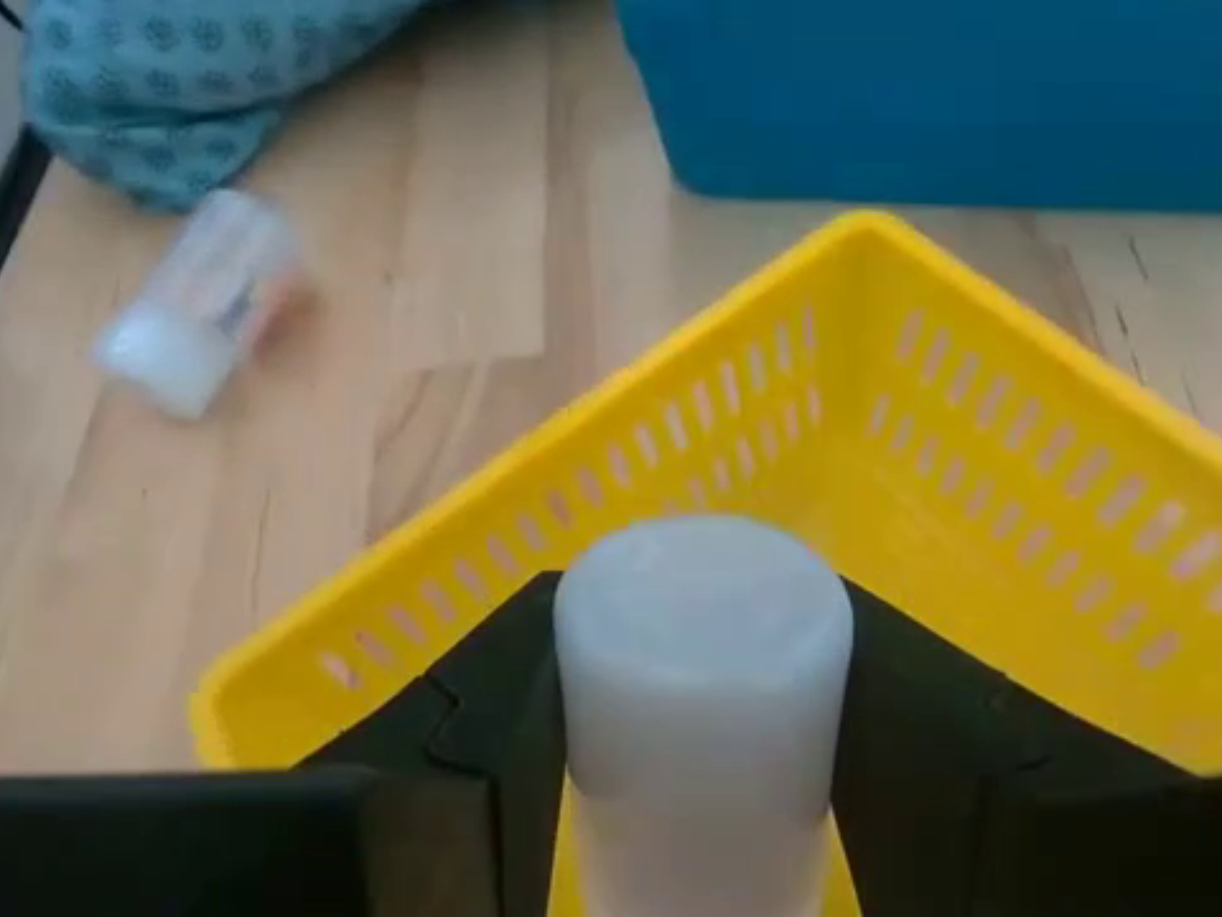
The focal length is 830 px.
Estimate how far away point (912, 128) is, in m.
0.21
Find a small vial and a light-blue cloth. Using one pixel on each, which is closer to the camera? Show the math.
Small vial: pixel (230, 276), depth ≈ 22.9 cm
Light-blue cloth: pixel (161, 77), depth ≈ 25.6 cm
Comparison: 22.9 < 25.6
Answer: small vial
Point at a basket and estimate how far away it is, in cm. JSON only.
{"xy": [869, 408], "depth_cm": 18.5}
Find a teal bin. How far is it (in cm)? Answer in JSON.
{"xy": [1011, 103], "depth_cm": 19.7}
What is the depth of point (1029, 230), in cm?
22.4
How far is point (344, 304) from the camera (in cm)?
25.0
